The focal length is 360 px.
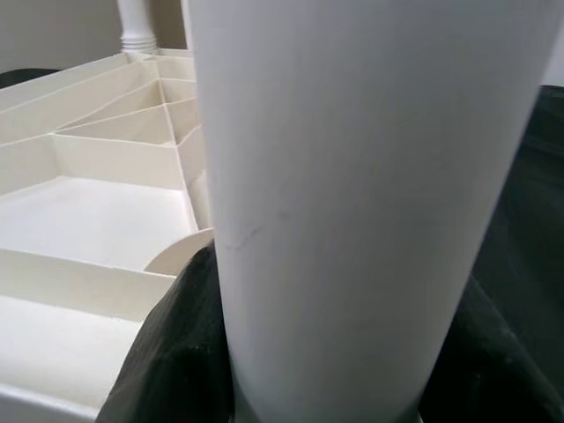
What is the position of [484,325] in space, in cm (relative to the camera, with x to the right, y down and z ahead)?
(3.2, 1.9, 5.7)

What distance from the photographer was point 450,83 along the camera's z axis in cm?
4.6

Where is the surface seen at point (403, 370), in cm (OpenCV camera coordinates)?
(1.9, 2.6, 5.5)

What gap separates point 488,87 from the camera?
47 millimetres

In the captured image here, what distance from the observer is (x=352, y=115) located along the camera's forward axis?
4.8 cm

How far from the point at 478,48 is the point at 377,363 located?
1.79 inches

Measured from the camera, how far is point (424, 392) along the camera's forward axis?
6.1cm

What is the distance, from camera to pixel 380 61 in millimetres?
44

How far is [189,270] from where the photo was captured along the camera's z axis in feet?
0.225

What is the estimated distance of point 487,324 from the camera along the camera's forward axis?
0.057 meters

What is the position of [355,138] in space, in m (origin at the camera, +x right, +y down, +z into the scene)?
(0.010, -0.009, 0.049)

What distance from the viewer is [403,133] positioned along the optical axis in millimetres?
48

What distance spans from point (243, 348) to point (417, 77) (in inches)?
1.89

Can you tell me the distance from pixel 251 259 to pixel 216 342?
1.6cm

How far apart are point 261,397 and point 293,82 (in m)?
0.050

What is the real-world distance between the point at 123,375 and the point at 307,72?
0.177 ft

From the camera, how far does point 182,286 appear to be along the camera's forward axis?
0.065 m

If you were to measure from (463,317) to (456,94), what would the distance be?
35mm
